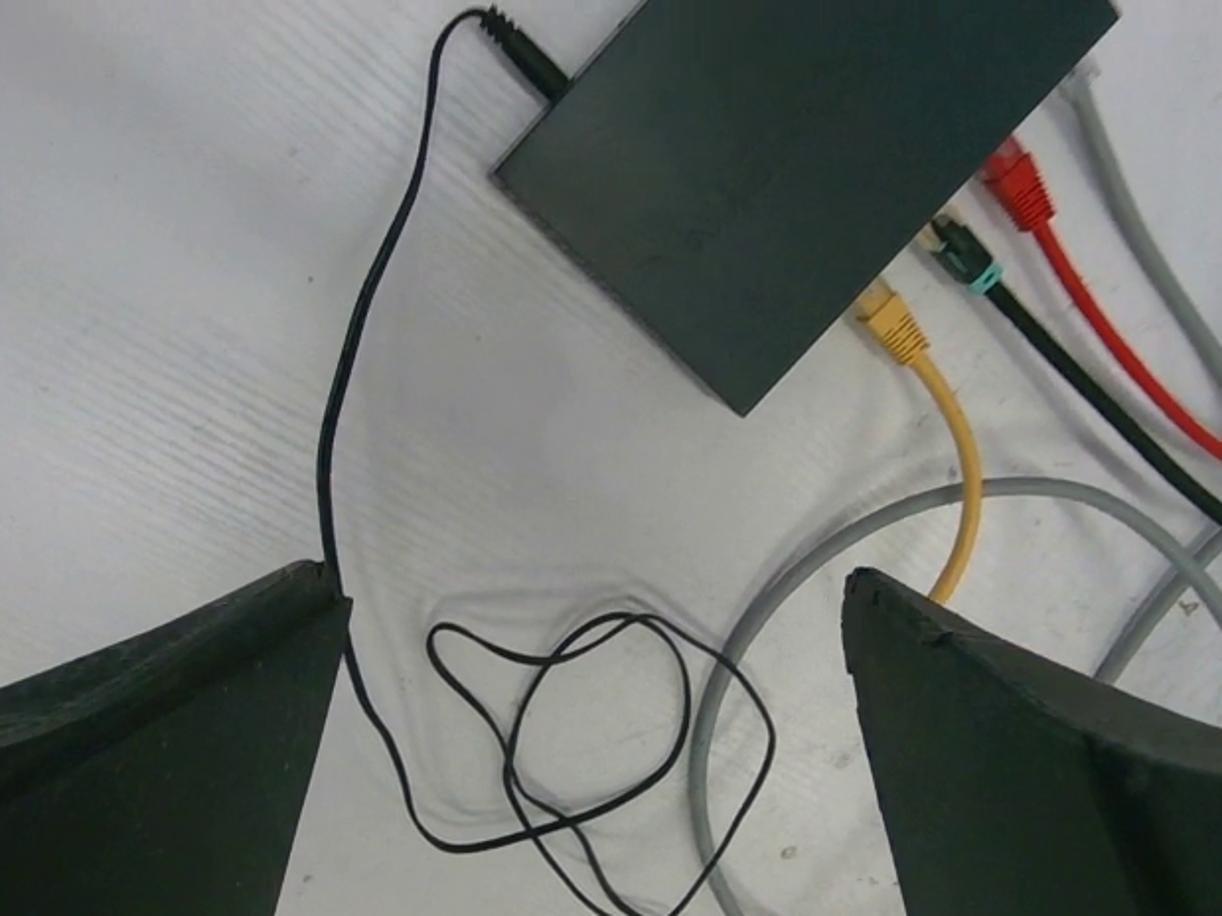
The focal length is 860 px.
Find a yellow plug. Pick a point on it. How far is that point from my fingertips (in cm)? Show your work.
Where the fingertips would meet: pixel (587, 581), depth ~ 14.9 cm
Yellow plug: pixel (885, 314), depth ~ 26.4 cm
Ahead = object depth - fingertip depth = 26.4 - 14.9 = 11.5 cm
Right of the fingertips ~ 8.8 cm
Down from the fingertips ~ -6.9 cm
Total distance = sqrt(ahead**2 + right**2 + down**2) = sqrt(11.5**2 + 8.8**2 + (-6.9)**2) = 16.0 cm
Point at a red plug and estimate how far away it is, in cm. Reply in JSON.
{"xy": [1013, 182], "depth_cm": 26.0}
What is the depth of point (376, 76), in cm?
22.8
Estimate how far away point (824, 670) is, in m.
0.33
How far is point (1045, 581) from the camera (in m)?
0.34
